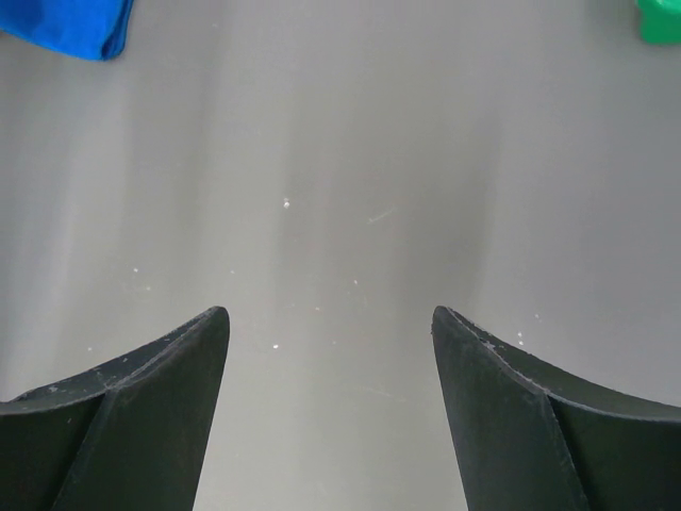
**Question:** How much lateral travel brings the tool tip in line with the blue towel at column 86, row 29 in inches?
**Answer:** Left: 8.4 inches

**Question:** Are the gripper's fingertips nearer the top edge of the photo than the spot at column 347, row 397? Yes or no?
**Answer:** Yes

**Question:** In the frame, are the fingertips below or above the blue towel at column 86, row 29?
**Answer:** Below

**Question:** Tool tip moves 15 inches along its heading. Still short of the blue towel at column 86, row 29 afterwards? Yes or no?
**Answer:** No

